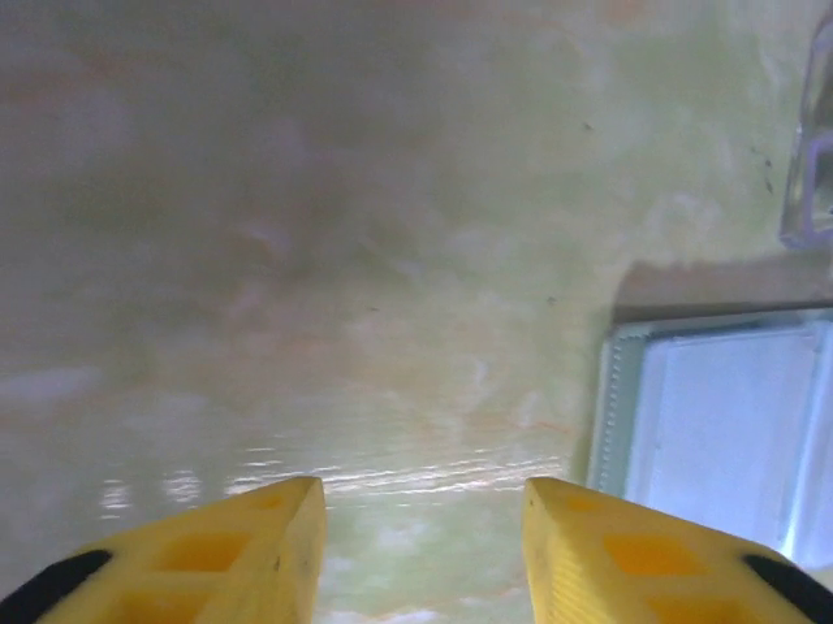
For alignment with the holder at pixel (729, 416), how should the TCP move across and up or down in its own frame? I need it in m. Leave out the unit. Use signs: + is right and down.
(0.097, 0.035)

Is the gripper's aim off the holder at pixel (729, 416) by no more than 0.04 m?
no

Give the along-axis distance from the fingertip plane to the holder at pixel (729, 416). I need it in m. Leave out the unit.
0.057

